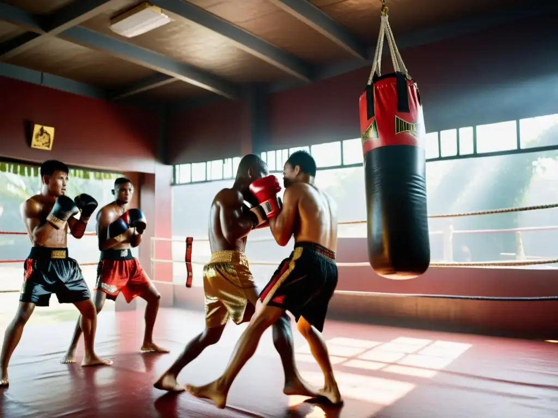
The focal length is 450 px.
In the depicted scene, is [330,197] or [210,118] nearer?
[330,197]

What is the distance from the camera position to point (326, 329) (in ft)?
13.8

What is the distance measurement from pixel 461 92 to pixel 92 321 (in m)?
3.58

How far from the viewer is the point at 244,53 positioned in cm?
469

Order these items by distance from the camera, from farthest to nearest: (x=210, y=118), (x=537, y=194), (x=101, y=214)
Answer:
(x=537, y=194)
(x=210, y=118)
(x=101, y=214)

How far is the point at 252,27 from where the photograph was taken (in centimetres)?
416

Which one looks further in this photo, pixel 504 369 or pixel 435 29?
pixel 435 29

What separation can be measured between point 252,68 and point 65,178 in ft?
9.58

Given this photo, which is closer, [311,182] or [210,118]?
[311,182]

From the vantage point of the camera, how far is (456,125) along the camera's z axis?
409 cm

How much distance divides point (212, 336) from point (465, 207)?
15.0 meters

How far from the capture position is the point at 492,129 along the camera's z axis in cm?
390

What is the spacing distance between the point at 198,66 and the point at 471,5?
113 inches

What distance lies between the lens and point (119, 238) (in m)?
3.16

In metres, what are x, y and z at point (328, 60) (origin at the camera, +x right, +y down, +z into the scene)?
(0.55, -1.64, 4.91)

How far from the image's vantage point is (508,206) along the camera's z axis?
16406 mm

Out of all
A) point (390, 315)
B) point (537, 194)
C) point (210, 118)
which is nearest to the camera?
point (390, 315)

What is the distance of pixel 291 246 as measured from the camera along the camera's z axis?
417 inches

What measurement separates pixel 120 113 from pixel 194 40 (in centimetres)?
202

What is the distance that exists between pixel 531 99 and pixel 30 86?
16.7 ft

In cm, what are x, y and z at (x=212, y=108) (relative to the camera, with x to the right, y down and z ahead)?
(-91, -136, 605)

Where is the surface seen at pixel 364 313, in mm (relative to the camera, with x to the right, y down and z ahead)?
(886, 1077, 4609)

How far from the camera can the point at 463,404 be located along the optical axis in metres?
2.00
